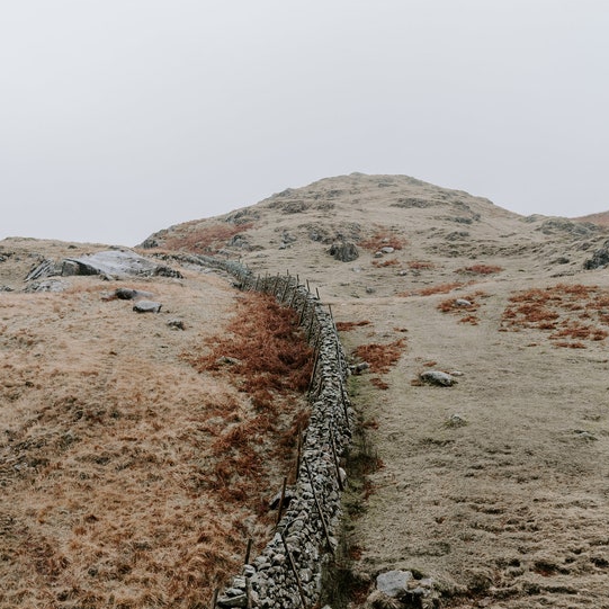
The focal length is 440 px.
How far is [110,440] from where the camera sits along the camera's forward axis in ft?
57.0

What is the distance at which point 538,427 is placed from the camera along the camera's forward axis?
1744 cm

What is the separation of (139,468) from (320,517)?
277 inches

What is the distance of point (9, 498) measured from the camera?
566 inches

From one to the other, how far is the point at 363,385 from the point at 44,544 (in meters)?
15.2

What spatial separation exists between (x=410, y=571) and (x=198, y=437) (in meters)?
9.86

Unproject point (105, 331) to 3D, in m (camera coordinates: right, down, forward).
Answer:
(-12.56, 1.70, 27.69)

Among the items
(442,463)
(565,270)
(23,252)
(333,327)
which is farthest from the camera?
(23,252)

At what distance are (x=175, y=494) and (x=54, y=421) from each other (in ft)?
22.0

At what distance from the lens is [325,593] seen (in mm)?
11878

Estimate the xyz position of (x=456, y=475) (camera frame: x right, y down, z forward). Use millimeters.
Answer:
(5123, 5781, 15282)

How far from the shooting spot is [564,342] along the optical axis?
25.5 metres

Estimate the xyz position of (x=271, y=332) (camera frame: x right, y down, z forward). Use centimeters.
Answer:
(-221, 188, 2973)

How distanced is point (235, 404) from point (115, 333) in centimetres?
1107

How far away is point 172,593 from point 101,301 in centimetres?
2669

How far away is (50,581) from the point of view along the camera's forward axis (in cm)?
1161

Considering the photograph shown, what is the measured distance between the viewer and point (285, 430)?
20.0 metres

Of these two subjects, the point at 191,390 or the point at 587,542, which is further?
the point at 191,390

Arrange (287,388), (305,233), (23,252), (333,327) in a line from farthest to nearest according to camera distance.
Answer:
(305,233)
(23,252)
(333,327)
(287,388)

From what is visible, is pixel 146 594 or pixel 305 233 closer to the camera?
pixel 146 594

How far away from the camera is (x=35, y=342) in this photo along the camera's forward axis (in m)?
25.1

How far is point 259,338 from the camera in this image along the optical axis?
28.7m

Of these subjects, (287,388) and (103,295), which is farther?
(103,295)
